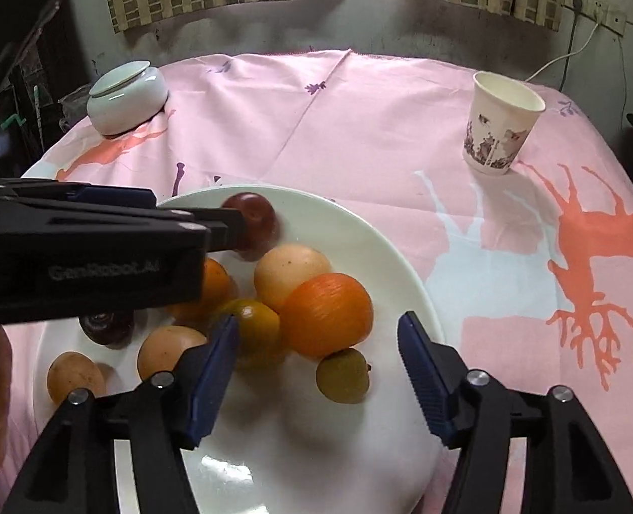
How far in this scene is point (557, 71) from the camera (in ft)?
1.975

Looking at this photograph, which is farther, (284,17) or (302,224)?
(284,17)

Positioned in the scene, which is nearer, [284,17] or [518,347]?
[518,347]

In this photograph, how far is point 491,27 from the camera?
0.616 metres

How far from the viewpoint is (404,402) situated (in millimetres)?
140

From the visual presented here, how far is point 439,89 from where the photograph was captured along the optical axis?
0.358 meters

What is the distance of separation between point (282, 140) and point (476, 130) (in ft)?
0.650

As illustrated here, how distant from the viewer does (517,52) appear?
638mm

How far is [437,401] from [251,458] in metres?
0.114

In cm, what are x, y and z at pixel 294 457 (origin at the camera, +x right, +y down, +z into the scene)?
(-1.2, 10.5, 13.6)

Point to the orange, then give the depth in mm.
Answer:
[325,314], 134 mm

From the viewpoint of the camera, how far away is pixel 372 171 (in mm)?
270

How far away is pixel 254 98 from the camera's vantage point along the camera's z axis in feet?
1.222

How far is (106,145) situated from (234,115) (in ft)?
0.704

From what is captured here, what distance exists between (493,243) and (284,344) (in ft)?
0.551

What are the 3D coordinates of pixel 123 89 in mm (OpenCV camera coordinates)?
(-281, -236, 334)

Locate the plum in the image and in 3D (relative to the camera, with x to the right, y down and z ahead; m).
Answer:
(257, 223), at (-0.036, -0.021, 0.189)

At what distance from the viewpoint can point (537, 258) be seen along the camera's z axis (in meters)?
0.191

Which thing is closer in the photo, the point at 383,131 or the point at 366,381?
the point at 366,381
